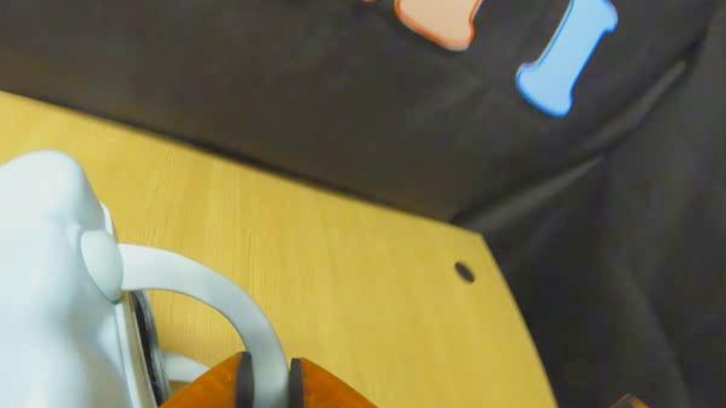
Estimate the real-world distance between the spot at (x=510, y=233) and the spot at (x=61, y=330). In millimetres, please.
849 mm.
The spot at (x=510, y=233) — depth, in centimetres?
82.1 cm.
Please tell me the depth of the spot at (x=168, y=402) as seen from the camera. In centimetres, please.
9.0 cm.
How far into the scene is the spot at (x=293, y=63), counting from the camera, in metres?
0.460 m.
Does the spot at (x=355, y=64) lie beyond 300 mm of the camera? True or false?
True.
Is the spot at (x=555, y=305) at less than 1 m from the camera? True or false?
True.
